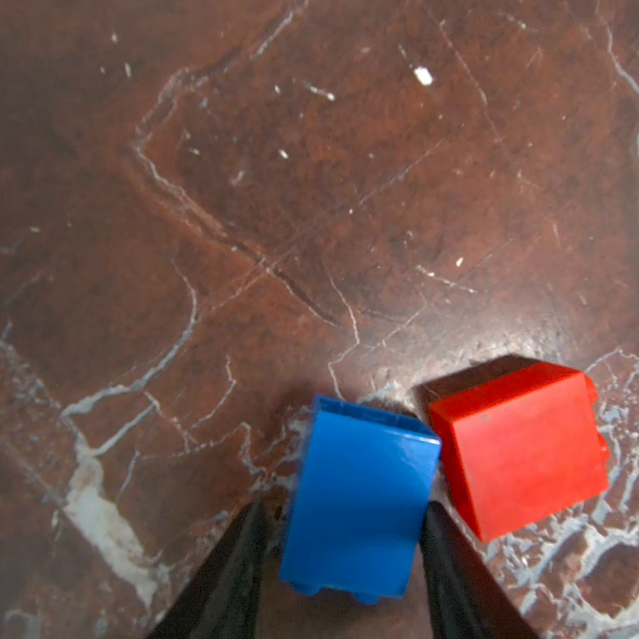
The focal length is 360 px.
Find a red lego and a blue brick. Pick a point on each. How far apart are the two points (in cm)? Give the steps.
Red lego: at (524, 447), depth ≈ 9.1 cm
Blue brick: at (371, 451), depth ≈ 8.6 cm
Offset across the image ≈ 3.9 cm
Depth offset = 9.1 - 8.6 = 0.5 cm
Total distance = sqrt(offset across the image^2 + depth offset^2) = sqrt(3.9^2 + 0.5^2) = 3.9 cm
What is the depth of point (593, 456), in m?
0.09
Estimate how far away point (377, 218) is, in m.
0.10
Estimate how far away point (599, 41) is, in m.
0.11
